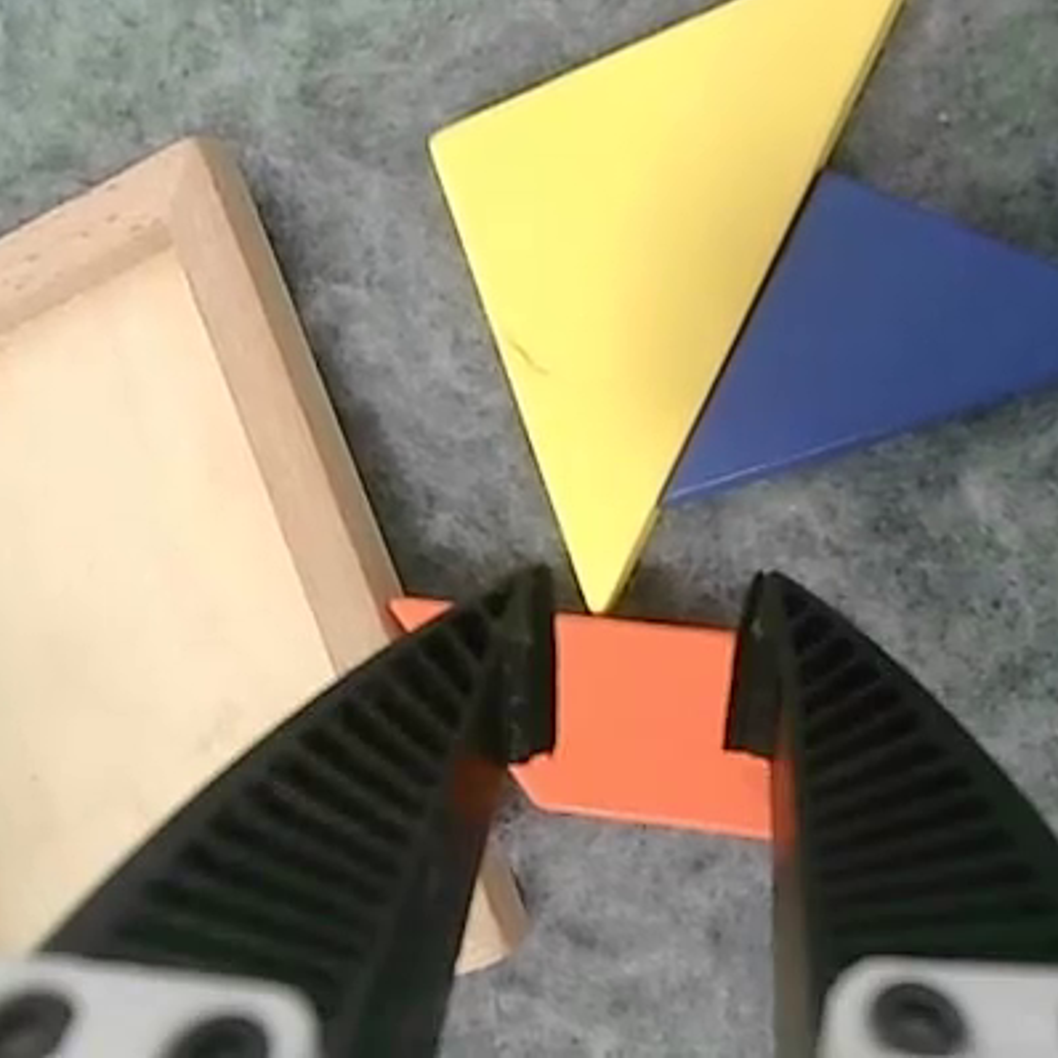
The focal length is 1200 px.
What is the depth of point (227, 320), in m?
0.172
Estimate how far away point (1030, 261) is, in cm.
14.3
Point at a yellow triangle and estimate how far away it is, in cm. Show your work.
Pixel: (628, 192)
Opposite edges: (457, 122), (766, 270)
Apparent size = √((766 − 457)² + (270 − 122)²) = 343 px
Physical size ≈ 4.7 cm
Distance = focal length × physical size ÷ apparent size = 1200 × 4.7 ÷ 343 = 16.4 cm
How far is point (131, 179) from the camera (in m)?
0.175
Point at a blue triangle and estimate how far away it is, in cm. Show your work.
Pixel: (899, 320)
Opposite edges: (862, 187), (933, 421)
Apparent size = √((933 − 862)² + (421 − 187)²) = 245 px
Physical size ≈ 3.0 cm
Distance = focal length × physical size ÷ apparent size = 1200 × 3.0 ÷ 245 = 14.7 cm
